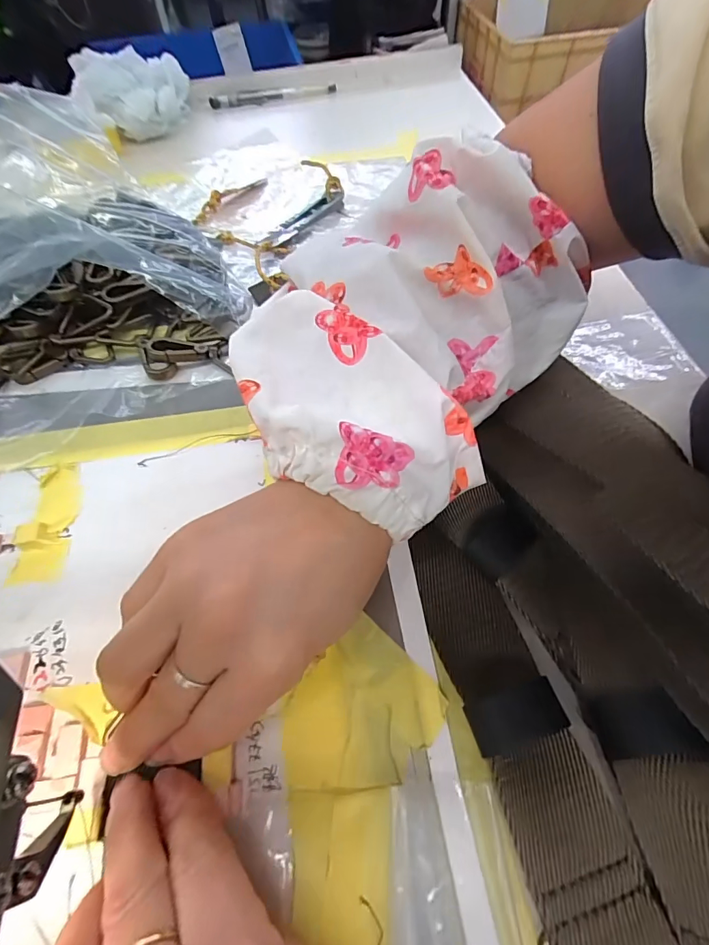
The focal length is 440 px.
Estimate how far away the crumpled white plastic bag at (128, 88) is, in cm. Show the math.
Edge pixels: (70, 94), (190, 94)
Physical span ≈ 12.4 cm
Apparent span = 190 - 70 = 120 px
Distance = focal length · physical span / apparent span = 440 · 12.4 / 120 = 45.5 cm
